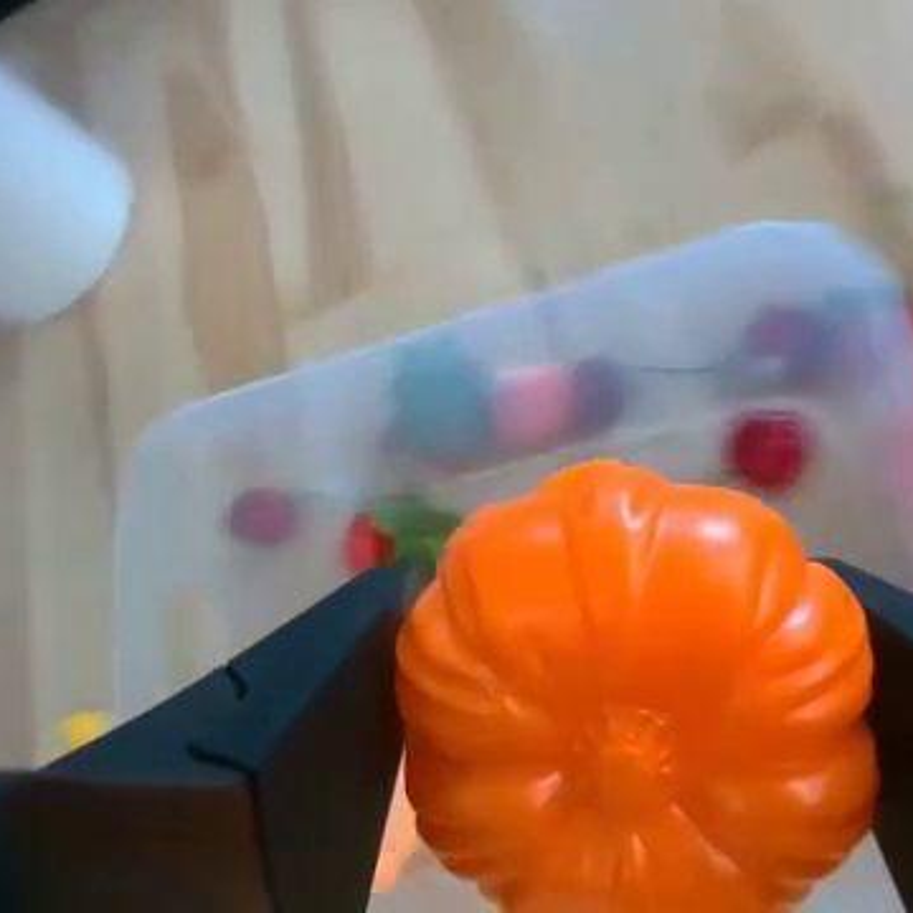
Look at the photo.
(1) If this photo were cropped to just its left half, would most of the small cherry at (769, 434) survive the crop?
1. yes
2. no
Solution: 2
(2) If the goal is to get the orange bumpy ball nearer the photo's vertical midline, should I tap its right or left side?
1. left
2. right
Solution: 2
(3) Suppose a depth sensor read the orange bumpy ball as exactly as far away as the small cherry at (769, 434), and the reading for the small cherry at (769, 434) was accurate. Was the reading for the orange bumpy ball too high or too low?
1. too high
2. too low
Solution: 1
